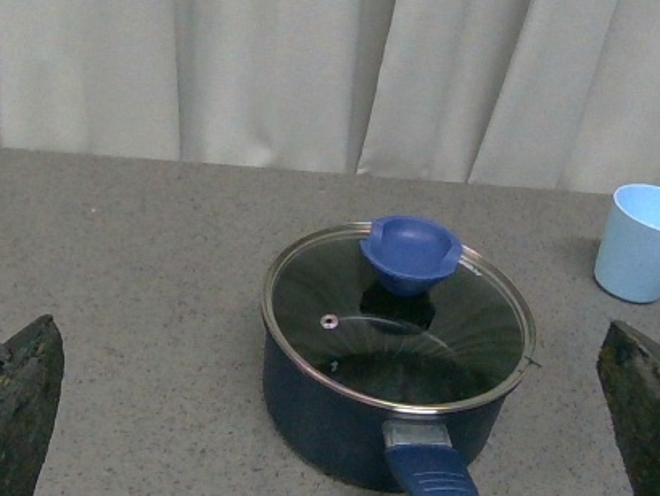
<question>Left or right: which way must the jaws travel to line up with the pot near (404, 413)?</question>
<answer>Right, that's it.</answer>
<question>Work out how far the pot near (404, 413) is from the camera's viewpoint.</question>
<answer>Estimated at 33.3 cm.</answer>
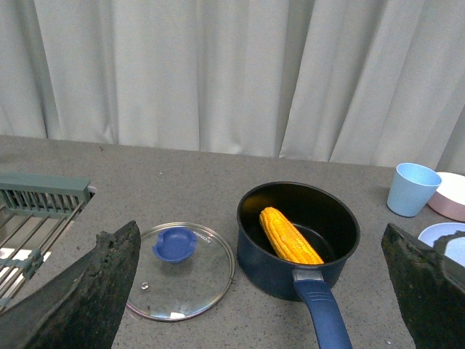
<question>Left or right: which way must the jaws travel to line up with the pot near (320, 216)?</question>
<answer>Right, that's it.</answer>
<question>Work out how far the pot near (320, 216) is from the camera's viewpoint.</question>
<answer>Estimated at 47.6 cm.</answer>
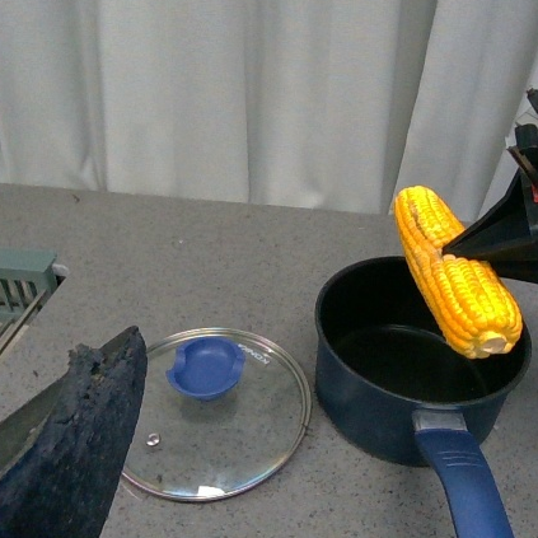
<question>Left or right: which way must the jaws travel to line up with the pot near (413, 403)?</question>
<answer>Right, that's it.</answer>
<question>Work out how far the pot near (413, 403) is from the camera's viewpoint.</question>
<answer>Estimated at 33.6 cm.</answer>
